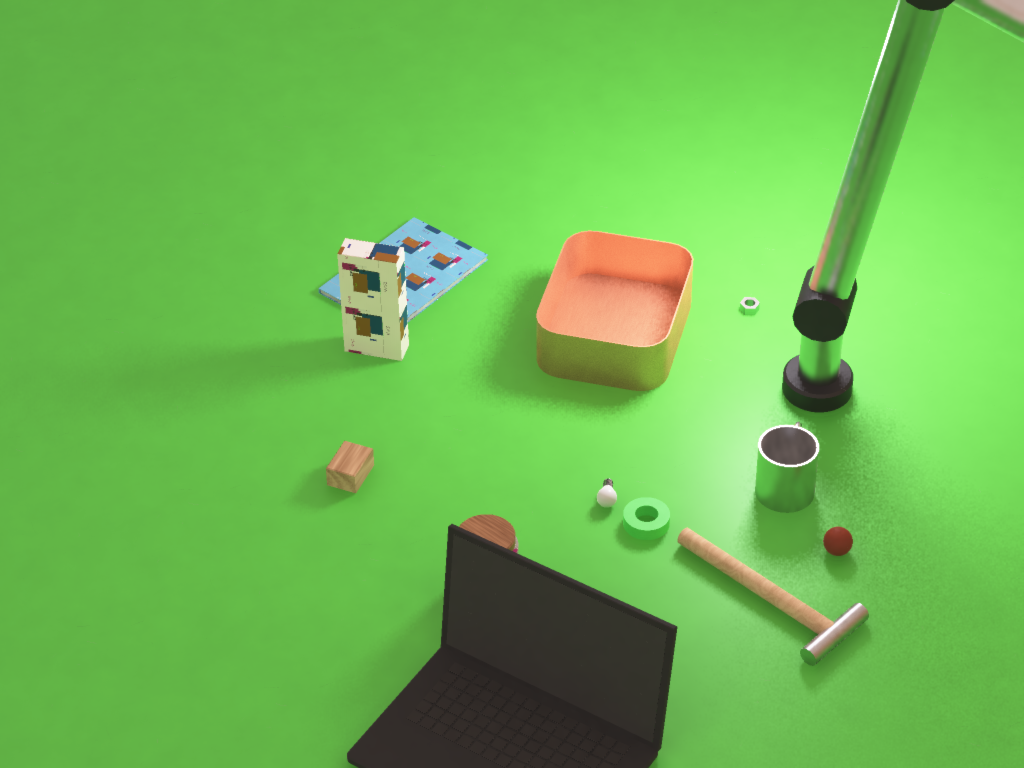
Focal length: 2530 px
The distance between the camera and the hammer @ <781, 599> comes out to 3.33 m.
In this photo, of the mug @ <786, 468> and the spot at pixel <493, 226>, the one closer to the camera is the mug @ <786, 468>.
Of the spot at pixel <494, 753> and the nut @ <749, 306>, the one nearer the lens is the spot at pixel <494, 753>.
